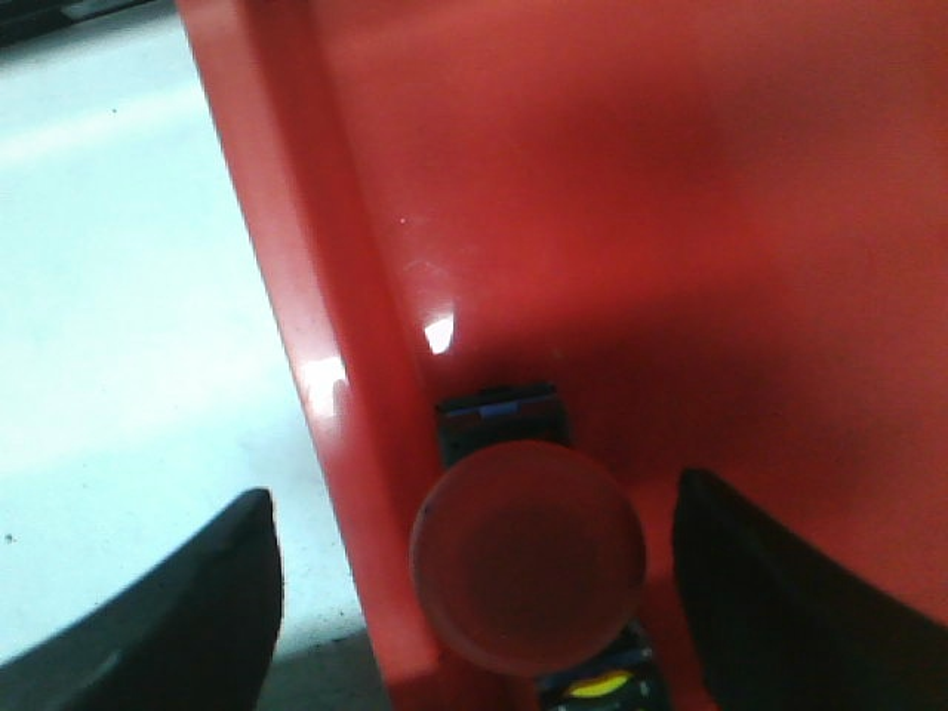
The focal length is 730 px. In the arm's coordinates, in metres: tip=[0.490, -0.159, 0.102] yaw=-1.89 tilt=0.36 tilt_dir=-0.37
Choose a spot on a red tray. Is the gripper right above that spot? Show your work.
Red tray: pixel (670, 211)
Going straight down, the gripper lands at: (488, 538)
Offset right in the image ≈ 0.049 m
Offset up in the image ≈ 0.064 m
Image right, in the arm's axes = (cos(yaw), sin(yaw)) = (cos(-1.89), sin(-1.89)) = (-0.314, -0.949)
Image up, in the arm's axes = (-sin(yaw), cos(yaw)) = (0.949, -0.314)
Move = offset right × image right + offset up × image up = 0.049 × (-0.314, -0.949) + 0.064 × (0.949, -0.314) = (0.045, -0.067) m
Goal = tip + move = (0.490, -0.159) + (0.045, -0.067) = (0.535, -0.226) m
Distance to move = √(0.045² + (-0.067)²) = 0.081 m
Lined up (within 0.02 m)? 0.081 ≥ 0.02, so no
